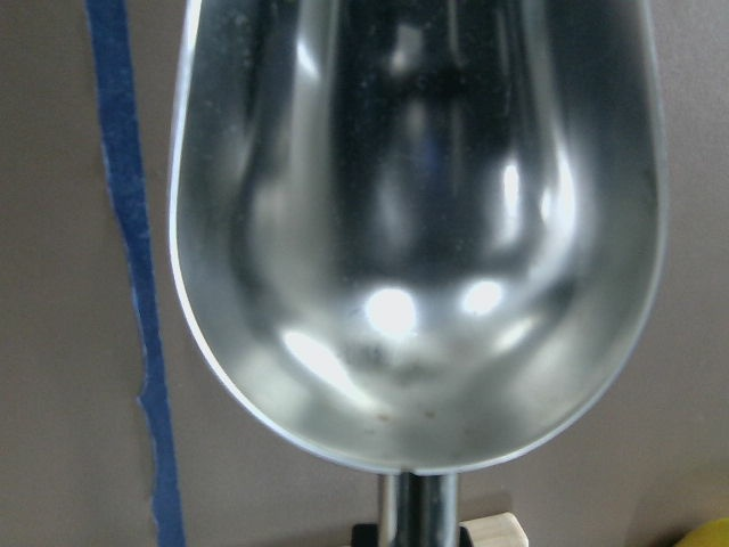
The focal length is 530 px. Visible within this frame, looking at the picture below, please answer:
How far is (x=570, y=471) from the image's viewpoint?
22.3 centimetres

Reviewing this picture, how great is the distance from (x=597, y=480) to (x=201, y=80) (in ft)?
0.724

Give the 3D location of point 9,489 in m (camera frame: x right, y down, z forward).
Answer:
(-0.119, 0.073, 0.175)

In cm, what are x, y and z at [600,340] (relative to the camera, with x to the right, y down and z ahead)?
(6.7, 2.0, 15.1)

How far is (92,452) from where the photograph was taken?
0.176 meters

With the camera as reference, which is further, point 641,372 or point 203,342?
point 641,372

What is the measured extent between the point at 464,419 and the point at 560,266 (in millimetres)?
56

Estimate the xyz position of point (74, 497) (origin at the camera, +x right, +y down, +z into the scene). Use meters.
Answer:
(-0.100, 0.078, 0.181)

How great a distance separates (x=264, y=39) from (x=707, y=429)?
23.8 centimetres

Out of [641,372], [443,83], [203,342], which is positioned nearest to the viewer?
[203,342]

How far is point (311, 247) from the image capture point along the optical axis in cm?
14.6

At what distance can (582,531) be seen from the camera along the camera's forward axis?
0.238m

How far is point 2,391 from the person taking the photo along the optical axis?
163 mm

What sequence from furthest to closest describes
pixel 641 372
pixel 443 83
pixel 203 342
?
1. pixel 641 372
2. pixel 443 83
3. pixel 203 342

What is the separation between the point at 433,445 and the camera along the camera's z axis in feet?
0.390

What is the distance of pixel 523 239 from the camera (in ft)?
0.506

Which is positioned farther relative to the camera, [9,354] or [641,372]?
[641,372]

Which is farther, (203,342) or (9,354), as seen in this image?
(9,354)

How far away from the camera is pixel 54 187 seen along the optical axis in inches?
5.73

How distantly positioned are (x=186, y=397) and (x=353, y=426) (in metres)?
0.079

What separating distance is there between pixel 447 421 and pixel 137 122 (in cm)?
11.3

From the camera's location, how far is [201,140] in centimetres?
14.1

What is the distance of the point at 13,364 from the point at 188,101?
0.097 metres
